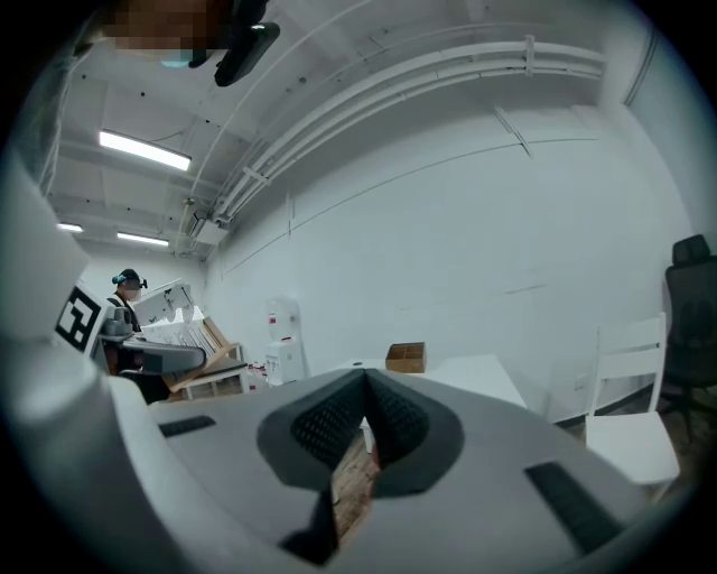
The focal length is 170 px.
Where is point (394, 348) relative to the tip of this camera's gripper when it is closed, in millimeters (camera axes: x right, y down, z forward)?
(195, 301, 832)

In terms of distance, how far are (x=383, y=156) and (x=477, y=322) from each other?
164.1 centimetres

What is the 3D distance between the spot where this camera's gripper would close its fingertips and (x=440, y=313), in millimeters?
1127

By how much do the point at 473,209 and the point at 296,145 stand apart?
1.750m

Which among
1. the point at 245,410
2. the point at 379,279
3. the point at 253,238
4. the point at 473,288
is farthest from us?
the point at 253,238

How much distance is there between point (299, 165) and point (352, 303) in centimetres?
216.4

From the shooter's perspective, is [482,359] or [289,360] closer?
[482,359]

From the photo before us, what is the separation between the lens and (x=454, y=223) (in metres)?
1.073

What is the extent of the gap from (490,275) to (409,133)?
147.9 cm

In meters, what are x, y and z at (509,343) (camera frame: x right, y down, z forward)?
(0.930, 0.360, 0.847)

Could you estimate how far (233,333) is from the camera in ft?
9.017

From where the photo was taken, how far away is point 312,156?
1.948 m

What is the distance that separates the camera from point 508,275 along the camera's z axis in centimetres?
88.4

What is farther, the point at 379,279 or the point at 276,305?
the point at 276,305

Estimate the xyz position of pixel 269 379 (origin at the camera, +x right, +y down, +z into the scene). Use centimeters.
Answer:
(-98.6, 98.4, 153.8)

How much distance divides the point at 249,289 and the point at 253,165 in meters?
1.818

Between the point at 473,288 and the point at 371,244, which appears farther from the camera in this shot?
the point at 371,244

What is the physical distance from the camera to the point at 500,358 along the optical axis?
0.866 meters

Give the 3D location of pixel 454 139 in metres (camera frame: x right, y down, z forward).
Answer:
(0.781, -1.252, 1.065)

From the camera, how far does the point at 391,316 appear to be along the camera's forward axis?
49.64 inches

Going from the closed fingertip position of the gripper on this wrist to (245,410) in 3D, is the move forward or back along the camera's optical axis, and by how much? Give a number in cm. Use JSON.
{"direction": "back", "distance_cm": 5.3}

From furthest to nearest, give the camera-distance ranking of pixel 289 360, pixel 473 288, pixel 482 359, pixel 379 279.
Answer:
pixel 289 360 > pixel 379 279 > pixel 473 288 > pixel 482 359

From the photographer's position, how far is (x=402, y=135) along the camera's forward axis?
1.306m

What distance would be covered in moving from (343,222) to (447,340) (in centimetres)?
133.8

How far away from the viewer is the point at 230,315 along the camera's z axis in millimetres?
2869

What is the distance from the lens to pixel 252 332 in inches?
91.63

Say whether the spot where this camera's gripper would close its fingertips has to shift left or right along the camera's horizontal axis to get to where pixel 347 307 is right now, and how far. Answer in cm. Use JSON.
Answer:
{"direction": "left", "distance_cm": 11.9}
